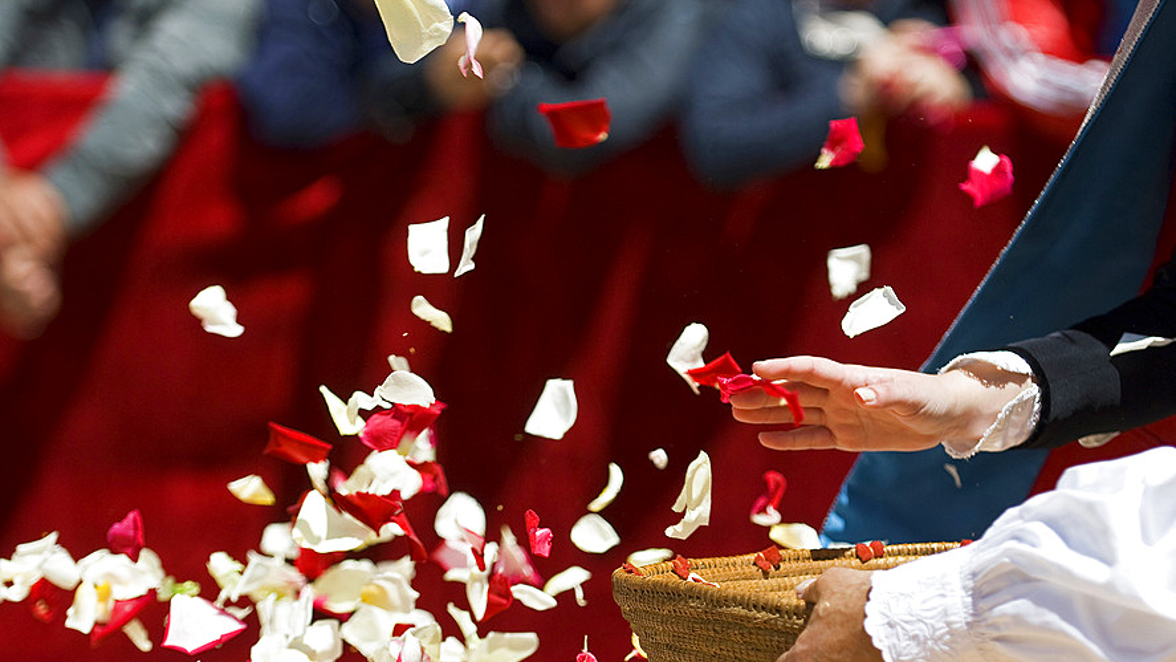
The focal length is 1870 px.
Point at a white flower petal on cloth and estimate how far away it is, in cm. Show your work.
Position in the image: (694, 498)
Opposite edges: (682, 537), (705, 453)
Span in pixels = √((705 - 682)² + (537 - 453)²) = 87 px
Real span ≈ 5.9 cm
Distance = focal length × real span / span in pixels = 1870 × 5.9 / 87 = 126.8 cm
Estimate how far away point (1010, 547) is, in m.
0.797
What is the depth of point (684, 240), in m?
1.320
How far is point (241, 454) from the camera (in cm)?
134.3
